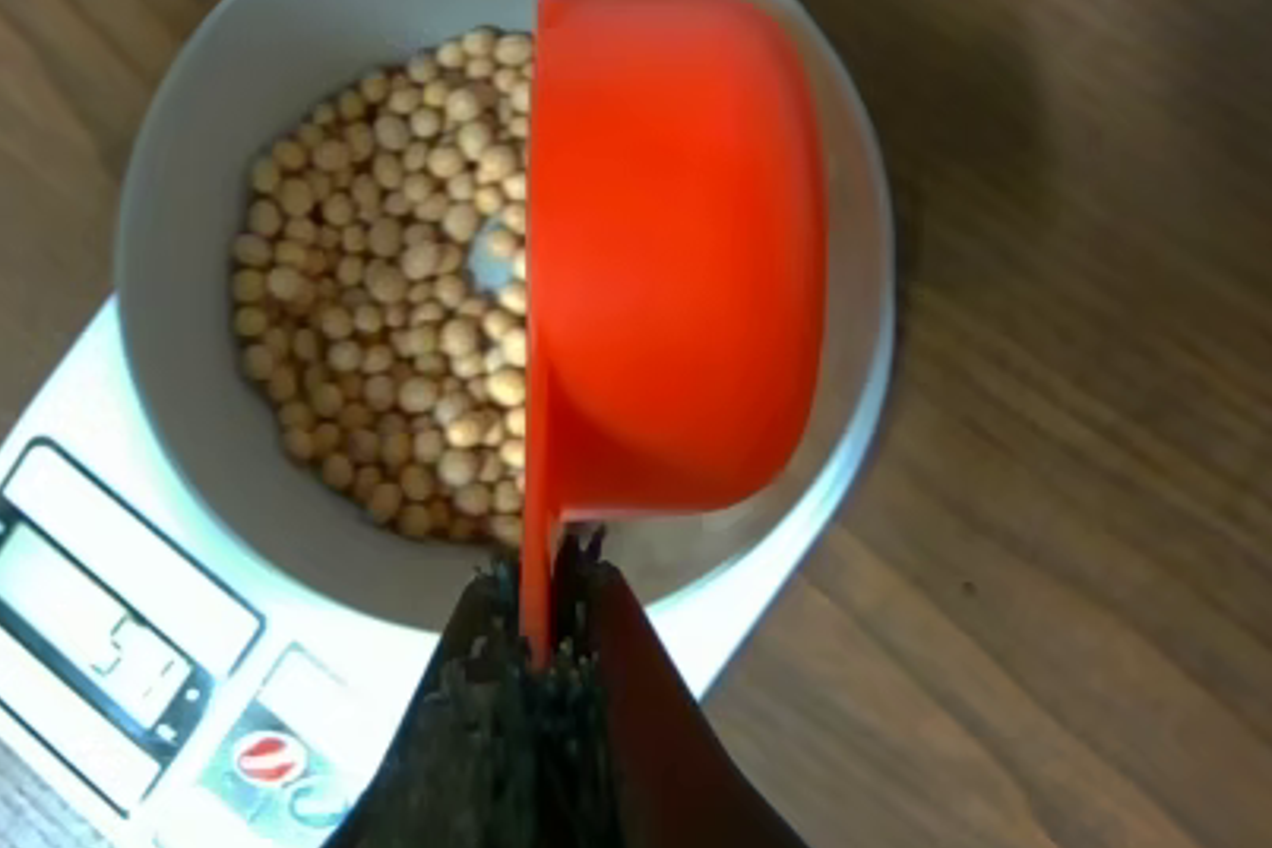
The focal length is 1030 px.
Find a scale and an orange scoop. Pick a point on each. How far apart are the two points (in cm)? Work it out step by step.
Scale: pixel (191, 688), depth ≈ 21.8 cm
Orange scoop: pixel (675, 200), depth ≈ 9.5 cm
Difference in the image plane ≈ 12.5 cm
Depth difference = 21.8 - 9.5 = 12.3 cm
Distance = sqrt(difference in the image plane^2 + depth difference^2) = sqrt(12.5^2 + 12.3^2) = 17.5 cm
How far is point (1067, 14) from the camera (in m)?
0.235
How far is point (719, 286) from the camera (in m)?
0.094
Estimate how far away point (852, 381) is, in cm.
15.2
